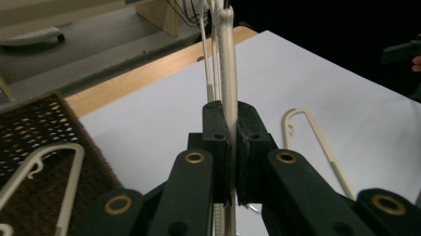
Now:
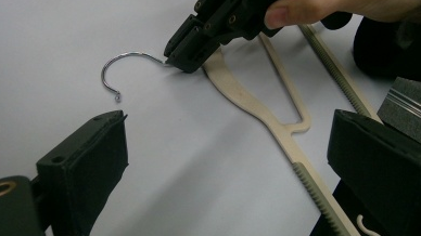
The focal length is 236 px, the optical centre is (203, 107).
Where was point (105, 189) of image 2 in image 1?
on the gripper
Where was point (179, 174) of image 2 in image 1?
out of view
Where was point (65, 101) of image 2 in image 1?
out of view
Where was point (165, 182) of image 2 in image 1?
out of view
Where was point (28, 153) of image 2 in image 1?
out of view
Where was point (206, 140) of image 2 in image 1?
out of view
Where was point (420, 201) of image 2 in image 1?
on the gripper
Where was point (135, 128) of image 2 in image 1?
out of view
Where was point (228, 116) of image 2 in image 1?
out of view
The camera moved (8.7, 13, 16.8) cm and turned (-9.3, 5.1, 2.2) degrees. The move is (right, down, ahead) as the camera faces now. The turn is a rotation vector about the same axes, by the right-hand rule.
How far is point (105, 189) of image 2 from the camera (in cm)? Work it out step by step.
Same point in image 1: it moves with the camera, so can't triangulate
Depth: about 7.6 cm
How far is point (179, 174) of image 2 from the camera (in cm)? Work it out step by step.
Same point in image 1: out of view, so can't triangulate
Depth: about 14.7 cm
